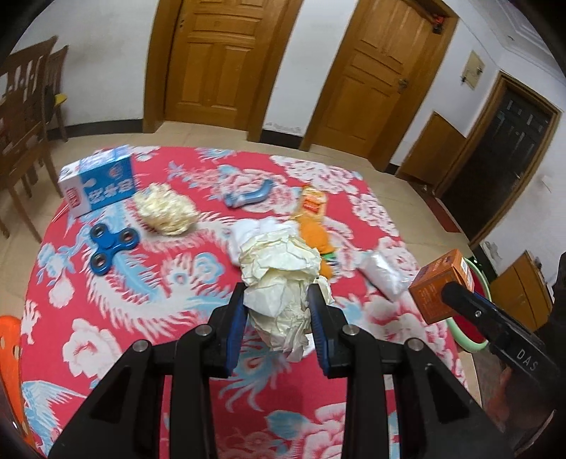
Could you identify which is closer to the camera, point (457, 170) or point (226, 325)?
point (226, 325)

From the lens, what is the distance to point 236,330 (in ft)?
0.271

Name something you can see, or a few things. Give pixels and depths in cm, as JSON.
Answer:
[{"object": "crumpled cream paper ball", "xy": [283, 279], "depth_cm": 10.9}, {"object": "white bag", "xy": [384, 272], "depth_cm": 24.7}, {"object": "blue spinner", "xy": [111, 249], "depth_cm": 18.5}, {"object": "blue-white box", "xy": [99, 185], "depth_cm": 20.1}, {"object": "orange snack packet", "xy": [311, 208], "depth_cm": 29.9}, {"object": "red flowered tablecloth", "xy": [142, 300], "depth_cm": 17.1}]

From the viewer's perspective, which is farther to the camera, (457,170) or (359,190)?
(457,170)

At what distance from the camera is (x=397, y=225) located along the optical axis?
1.455 metres

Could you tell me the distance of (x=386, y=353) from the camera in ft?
0.211

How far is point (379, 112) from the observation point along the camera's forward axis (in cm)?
174.5

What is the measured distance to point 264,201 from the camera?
0.314 m

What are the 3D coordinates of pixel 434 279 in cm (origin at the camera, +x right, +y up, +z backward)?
(12.4, -3.7, -14.0)

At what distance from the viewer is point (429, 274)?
0.487ft

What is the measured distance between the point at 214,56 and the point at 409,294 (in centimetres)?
190.7

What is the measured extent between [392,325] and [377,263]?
0.082m

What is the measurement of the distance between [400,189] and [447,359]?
207.7 centimetres

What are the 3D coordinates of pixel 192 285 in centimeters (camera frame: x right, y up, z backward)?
(-8.7, -5.1, -20.0)

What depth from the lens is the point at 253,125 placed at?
5.104 ft

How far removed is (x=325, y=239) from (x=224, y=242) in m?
0.116

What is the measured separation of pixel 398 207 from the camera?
1.641 meters

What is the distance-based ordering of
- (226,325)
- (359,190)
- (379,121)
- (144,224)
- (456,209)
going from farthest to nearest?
(456,209) > (379,121) > (359,190) > (144,224) > (226,325)
